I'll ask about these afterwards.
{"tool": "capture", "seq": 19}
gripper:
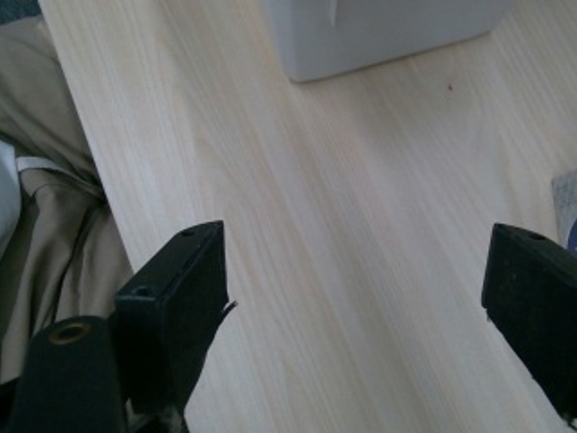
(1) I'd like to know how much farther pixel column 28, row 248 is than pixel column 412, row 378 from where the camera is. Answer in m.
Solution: 0.102 m
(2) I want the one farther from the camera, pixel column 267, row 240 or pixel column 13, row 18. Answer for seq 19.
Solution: pixel column 13, row 18
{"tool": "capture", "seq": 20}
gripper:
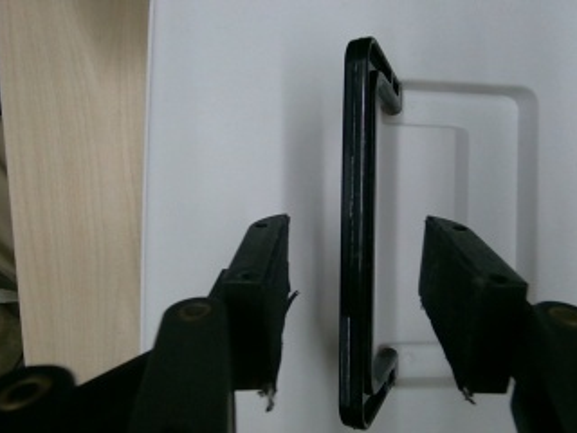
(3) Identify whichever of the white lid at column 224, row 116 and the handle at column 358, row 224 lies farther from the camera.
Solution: the white lid
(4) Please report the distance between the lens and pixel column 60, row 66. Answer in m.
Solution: 0.283 m
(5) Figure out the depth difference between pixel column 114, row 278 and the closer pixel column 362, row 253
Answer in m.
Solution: 0.196 m
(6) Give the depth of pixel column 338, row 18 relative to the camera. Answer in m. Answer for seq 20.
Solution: 0.129 m
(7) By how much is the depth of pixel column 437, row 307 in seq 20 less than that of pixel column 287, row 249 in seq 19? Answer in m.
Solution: 0.160 m
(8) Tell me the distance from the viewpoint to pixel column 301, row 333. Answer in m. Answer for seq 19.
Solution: 0.240 m
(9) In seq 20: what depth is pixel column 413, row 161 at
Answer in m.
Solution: 0.143 m
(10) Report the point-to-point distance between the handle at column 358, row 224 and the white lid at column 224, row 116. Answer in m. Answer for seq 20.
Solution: 0.077 m
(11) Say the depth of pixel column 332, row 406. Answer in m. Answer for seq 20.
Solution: 0.139 m
